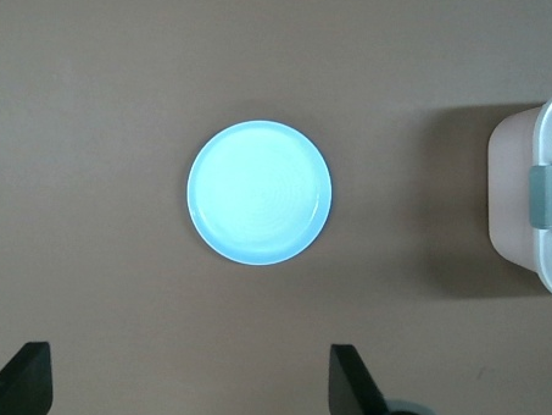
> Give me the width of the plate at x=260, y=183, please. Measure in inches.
7.3 in
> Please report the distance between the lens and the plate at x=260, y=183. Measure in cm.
62.2 cm
